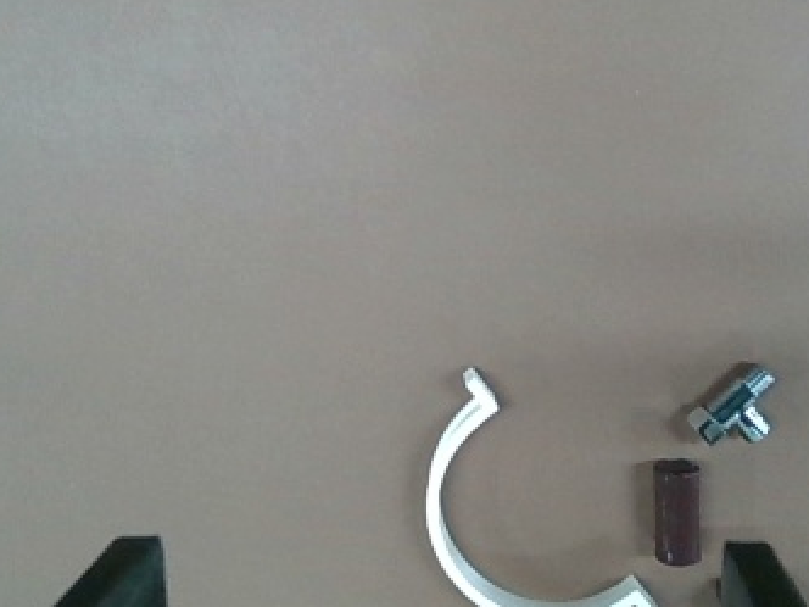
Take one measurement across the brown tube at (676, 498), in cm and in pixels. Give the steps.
True span: about 6.5 cm
Edge pixels: (675, 459), (678, 563)
Span in the image = sqrt((678 - 675)^2 + (563 - 459)^2) = 104 px
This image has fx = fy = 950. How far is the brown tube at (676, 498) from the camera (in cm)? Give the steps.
Distance from the camera = focal length * true span / span in the image = 950 * 6.5 / 104 = 59.4 cm
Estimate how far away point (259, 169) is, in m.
0.588
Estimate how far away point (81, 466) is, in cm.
60.3
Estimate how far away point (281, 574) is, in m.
0.613
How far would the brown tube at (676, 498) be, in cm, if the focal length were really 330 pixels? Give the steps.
Distance from the camera = focal length * true span / span in the image = 330 * 6.5 / 104 = 20.6 cm
